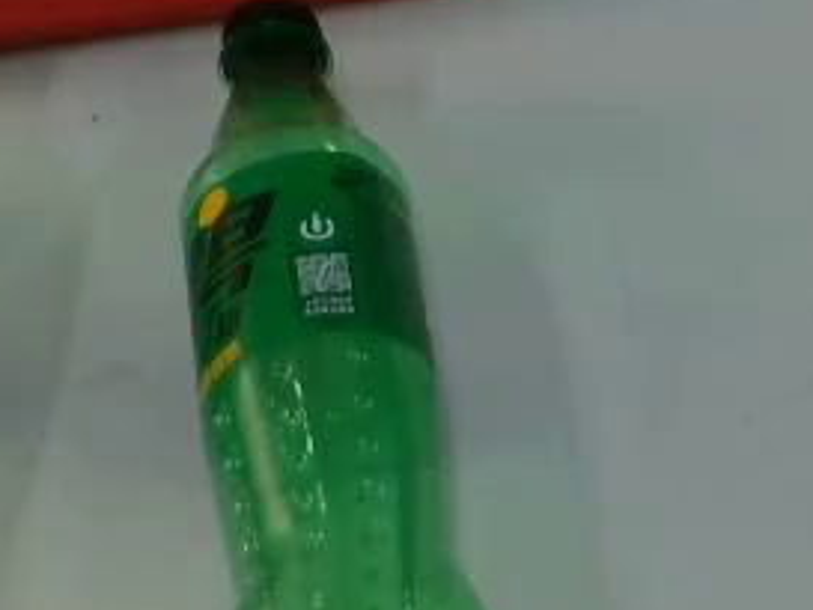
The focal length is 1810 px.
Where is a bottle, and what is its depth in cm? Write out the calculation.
Location: (296, 218)
Edge pixels: (202, 422), (437, 405)
Span in pixels = sqrt((437 - 202)^2 + (422 - 405)^2) = 236 px
True span ≈ 5.5 cm
Depth = focal length * true span / span in pixels = 1810 * 5.5 / 236 = 42.2 cm
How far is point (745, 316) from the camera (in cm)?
49.5
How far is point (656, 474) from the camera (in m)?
0.464
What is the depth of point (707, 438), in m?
0.471
